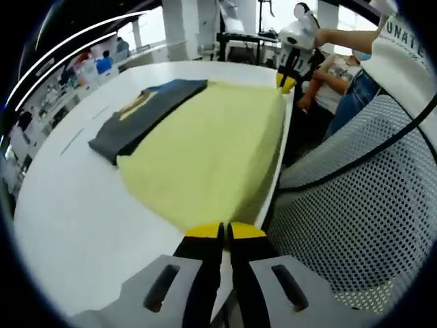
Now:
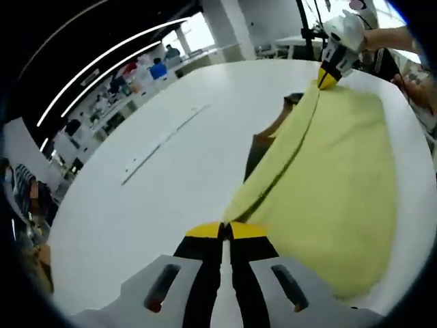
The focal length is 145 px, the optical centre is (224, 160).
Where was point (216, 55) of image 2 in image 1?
[160, 52]
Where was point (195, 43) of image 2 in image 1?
[147, 37]
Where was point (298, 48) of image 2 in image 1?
[235, 50]
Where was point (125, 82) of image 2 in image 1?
[74, 73]
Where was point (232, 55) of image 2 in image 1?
[175, 53]
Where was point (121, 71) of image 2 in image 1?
[73, 61]
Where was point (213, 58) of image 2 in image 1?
[156, 55]
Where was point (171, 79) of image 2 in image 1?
[112, 75]
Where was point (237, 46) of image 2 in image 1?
[183, 43]
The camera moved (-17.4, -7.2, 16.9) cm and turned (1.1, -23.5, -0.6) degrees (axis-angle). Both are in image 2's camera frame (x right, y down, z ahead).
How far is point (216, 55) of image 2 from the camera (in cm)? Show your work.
In image 1: (160, 52)
Lens distortion: too large to triangulate
Estimated depth ≈ 234.4 cm
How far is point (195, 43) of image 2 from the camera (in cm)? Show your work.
In image 1: (147, 37)
Lens distortion: too large to triangulate
Estimated depth ≈ 388.0 cm
